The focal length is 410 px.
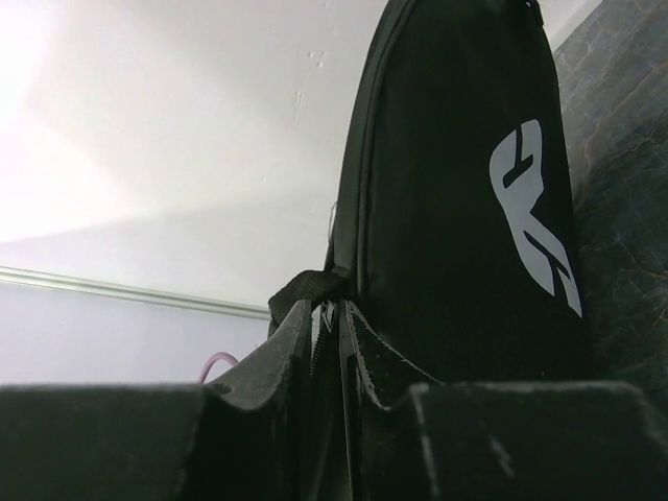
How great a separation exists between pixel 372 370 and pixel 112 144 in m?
0.574

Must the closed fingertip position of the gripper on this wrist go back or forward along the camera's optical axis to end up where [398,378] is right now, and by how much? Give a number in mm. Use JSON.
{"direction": "back", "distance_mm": 70}

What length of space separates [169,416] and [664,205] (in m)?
0.282

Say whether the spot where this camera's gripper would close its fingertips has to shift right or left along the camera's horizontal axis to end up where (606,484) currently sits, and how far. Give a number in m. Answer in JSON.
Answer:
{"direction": "right", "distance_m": 0.022}

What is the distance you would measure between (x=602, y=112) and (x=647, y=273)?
0.121m

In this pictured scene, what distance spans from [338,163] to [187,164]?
0.699 ft

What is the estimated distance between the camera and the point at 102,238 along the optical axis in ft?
2.635

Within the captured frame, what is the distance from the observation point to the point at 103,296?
1.033 meters

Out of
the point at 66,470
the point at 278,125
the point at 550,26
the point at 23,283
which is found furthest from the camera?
the point at 23,283

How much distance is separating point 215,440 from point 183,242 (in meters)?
0.806

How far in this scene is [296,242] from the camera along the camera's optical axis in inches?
29.75

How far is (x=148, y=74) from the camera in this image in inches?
17.08

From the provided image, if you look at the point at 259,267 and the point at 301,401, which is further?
the point at 259,267

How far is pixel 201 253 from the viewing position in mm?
832

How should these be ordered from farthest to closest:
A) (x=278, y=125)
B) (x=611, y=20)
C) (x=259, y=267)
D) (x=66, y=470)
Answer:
1. (x=259, y=267)
2. (x=278, y=125)
3. (x=611, y=20)
4. (x=66, y=470)

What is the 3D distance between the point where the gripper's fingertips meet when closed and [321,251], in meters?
0.630

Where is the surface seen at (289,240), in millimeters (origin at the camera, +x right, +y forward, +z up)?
(-78, 754, 20)

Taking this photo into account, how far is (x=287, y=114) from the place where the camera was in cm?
47.3

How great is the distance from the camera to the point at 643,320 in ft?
0.744

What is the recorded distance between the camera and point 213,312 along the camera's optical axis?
110.0 cm

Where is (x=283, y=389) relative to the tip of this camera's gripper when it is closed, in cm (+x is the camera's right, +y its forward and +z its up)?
(-0.7, -7.7, -0.4)

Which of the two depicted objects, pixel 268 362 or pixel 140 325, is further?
pixel 140 325

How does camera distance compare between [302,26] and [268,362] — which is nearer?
[268,362]

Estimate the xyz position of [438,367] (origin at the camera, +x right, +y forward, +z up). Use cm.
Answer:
(4.4, 17.0, -4.9)

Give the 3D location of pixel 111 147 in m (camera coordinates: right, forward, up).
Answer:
(-0.298, 0.547, 0.140)

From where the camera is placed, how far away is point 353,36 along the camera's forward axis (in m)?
0.380

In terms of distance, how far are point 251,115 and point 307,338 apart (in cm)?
41.7
